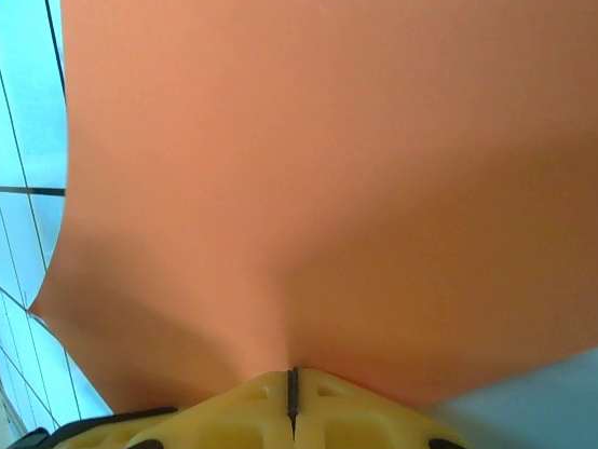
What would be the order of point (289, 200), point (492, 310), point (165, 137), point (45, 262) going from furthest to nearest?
point (45, 262), point (165, 137), point (289, 200), point (492, 310)

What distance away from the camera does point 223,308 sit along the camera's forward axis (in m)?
0.11

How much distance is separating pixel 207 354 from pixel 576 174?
4.11 inches

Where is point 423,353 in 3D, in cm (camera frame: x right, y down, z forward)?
(2.1, 2.2, 7.3)

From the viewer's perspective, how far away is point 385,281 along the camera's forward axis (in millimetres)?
76

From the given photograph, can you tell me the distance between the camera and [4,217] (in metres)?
0.32

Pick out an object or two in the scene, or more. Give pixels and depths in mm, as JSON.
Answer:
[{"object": "sheet", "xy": [350, 168], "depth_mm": 76}]

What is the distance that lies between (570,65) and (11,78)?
0.856ft

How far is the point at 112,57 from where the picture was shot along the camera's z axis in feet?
0.44

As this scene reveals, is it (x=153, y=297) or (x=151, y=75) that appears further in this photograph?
(x=153, y=297)

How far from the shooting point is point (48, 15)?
16.8cm

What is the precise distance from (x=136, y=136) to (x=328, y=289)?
84mm

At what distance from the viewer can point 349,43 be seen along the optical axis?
0.07 metres

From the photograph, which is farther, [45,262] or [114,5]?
[45,262]

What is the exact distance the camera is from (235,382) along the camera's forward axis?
117 millimetres

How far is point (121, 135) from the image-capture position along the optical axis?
140 mm

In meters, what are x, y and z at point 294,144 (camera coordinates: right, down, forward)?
(-0.001, -0.016, 0.084)
